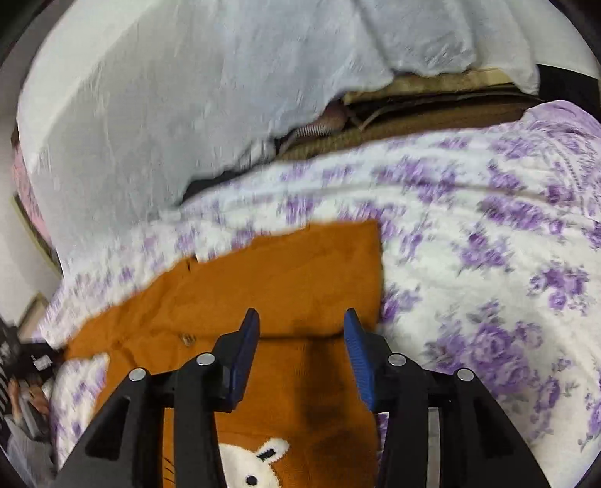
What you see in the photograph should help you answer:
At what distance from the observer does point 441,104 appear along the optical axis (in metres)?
0.37

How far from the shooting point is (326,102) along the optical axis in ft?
1.35

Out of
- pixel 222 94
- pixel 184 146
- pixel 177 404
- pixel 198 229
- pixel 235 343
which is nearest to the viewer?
pixel 177 404

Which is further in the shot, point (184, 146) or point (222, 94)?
point (184, 146)

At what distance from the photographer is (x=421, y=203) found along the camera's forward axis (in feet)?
0.68

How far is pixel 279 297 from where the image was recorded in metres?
0.18

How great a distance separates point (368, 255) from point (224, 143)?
480 mm

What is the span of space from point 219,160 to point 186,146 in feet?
0.35

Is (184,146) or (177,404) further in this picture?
(184,146)

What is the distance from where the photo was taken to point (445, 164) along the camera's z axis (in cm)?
21.3

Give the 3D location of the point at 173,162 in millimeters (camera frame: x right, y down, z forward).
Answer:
(-349, -226, 560)

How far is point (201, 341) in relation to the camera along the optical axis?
0.18 metres

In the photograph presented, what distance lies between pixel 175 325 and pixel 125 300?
0.643 ft

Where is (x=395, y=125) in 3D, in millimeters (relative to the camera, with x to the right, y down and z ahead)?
(191, -242, 412)

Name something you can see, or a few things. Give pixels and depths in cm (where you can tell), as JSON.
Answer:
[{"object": "orange knit sweater", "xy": [285, 278], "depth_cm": 19.4}, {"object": "white rabbit motif", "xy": [258, 463]}]

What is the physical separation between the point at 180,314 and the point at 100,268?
641 millimetres

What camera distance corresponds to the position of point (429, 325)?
0.418 feet

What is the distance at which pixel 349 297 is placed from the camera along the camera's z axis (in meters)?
0.16
